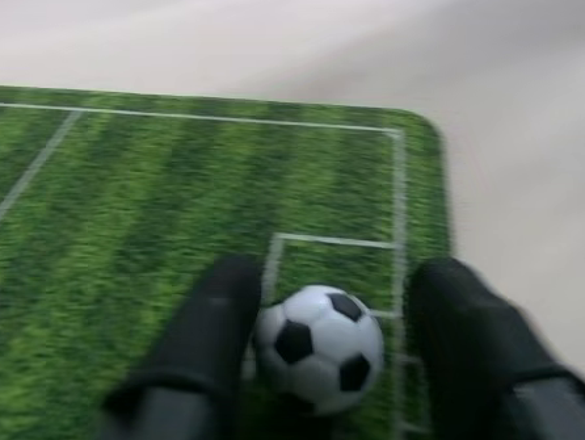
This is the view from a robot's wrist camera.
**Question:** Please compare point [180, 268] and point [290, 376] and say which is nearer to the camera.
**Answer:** point [290, 376]

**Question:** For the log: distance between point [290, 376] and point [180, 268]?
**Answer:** roughly 47 mm

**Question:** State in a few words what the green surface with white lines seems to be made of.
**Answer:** Printed mat, perhaps rubber or fabric

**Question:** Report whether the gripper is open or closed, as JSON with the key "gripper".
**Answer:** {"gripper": "open"}

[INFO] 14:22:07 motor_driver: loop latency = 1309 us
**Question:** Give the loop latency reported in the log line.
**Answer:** 1309 us

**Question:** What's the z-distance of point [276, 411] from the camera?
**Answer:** roughly 100 mm

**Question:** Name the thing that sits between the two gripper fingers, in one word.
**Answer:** Ball

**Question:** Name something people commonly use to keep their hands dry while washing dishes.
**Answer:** Rubber gloves

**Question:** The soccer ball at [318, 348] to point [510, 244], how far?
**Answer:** roughly 65 mm

